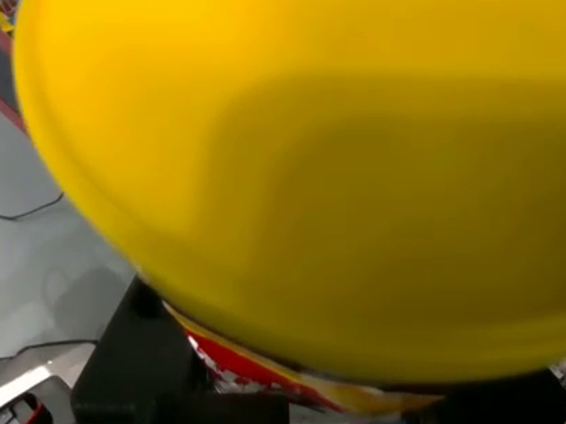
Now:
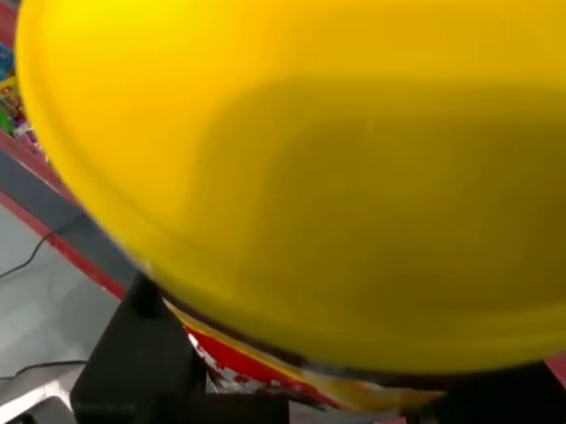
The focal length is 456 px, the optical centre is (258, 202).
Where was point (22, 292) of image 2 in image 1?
[50, 229]
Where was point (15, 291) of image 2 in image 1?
[43, 227]
